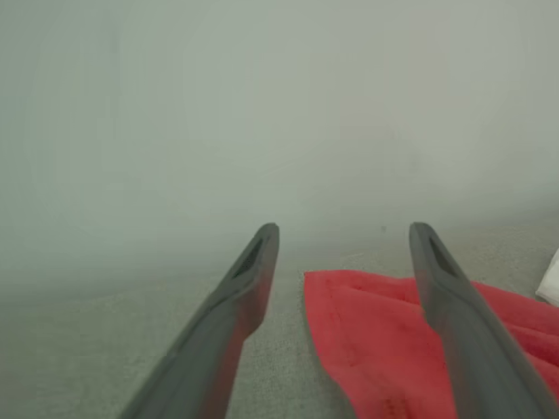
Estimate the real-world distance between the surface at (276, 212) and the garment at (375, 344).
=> approximately 23.3cm
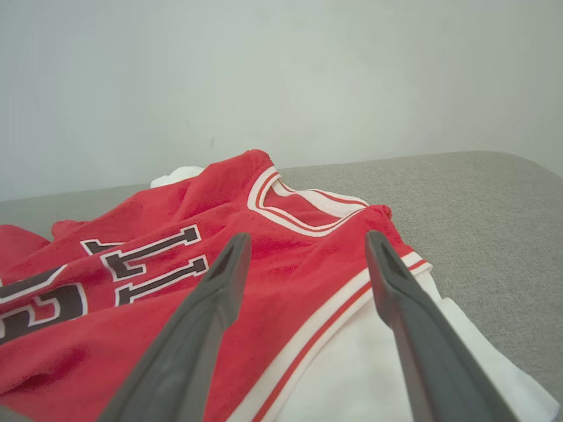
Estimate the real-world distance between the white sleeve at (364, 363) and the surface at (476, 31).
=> approximately 55.0cm
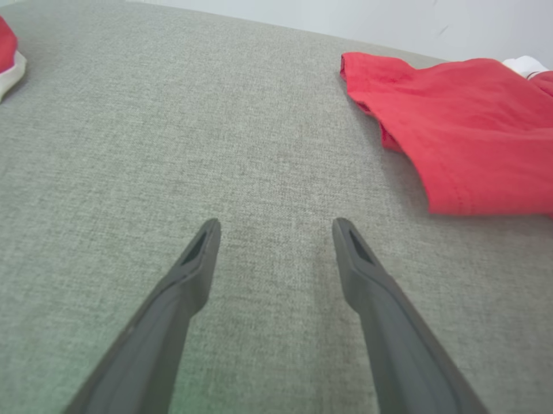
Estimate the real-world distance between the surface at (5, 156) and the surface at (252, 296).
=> approximately 13.5cm
